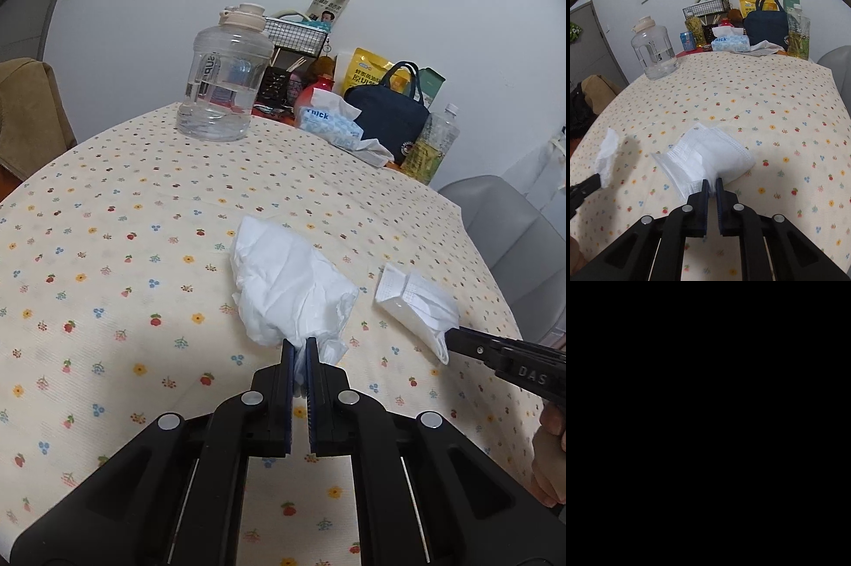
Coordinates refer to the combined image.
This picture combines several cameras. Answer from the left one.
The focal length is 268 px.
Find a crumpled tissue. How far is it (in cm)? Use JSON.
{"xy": [288, 287], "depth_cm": 13.4}
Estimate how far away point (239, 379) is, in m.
0.136
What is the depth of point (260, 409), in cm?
7.5
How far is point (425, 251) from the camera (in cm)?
32.1
